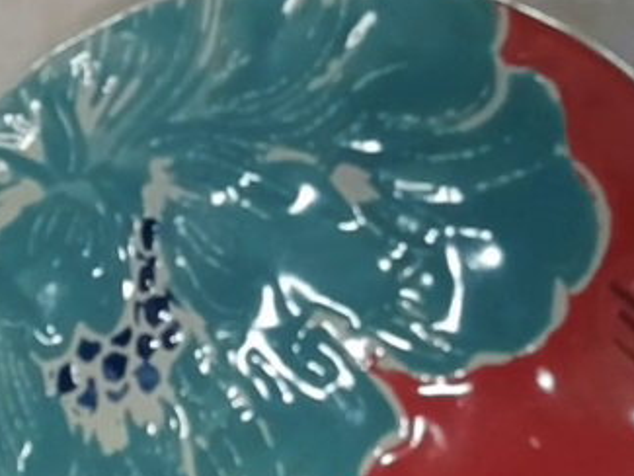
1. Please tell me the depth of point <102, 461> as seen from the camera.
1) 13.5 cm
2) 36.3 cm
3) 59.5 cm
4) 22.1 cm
4
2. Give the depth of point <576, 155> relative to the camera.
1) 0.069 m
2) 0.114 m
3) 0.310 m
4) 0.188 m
4
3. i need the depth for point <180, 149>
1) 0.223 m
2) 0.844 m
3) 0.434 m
1
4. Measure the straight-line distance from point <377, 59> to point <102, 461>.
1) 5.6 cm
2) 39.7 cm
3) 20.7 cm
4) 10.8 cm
4
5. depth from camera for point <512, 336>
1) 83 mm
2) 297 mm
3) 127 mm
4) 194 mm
4
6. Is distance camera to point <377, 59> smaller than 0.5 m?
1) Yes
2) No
1
